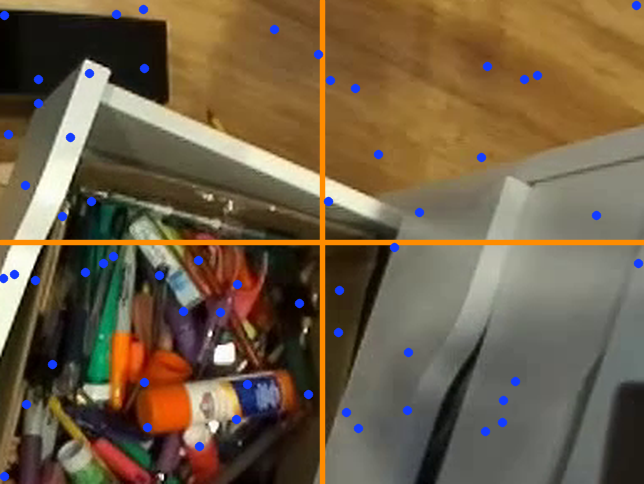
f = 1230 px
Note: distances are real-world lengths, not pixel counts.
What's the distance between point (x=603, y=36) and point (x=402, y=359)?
806mm
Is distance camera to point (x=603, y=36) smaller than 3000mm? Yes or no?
yes
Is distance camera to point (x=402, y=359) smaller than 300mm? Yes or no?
no
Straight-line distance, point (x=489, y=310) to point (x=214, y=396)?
176mm
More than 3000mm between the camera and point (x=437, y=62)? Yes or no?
no
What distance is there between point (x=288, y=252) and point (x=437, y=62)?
566mm
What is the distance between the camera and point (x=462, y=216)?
695mm
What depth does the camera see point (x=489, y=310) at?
658mm
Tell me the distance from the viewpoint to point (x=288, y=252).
811mm
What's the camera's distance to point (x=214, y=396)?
740mm
